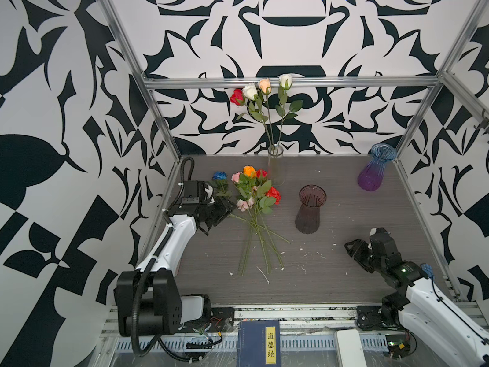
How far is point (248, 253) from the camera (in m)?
0.895
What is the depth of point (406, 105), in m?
1.065
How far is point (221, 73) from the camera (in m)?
0.947
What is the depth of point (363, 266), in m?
0.765
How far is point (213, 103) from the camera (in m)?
1.040
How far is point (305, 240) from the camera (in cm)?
94.2
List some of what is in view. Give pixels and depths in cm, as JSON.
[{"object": "peach rose stem", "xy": [265, 85], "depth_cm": 88.8}, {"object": "blue purple glass vase", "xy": [381, 153], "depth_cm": 101.1}, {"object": "white rectangular device", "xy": [349, 346], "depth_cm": 66.4}]
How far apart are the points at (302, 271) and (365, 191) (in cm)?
47.7
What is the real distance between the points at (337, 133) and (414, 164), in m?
0.403
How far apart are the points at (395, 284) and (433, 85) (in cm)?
83.2
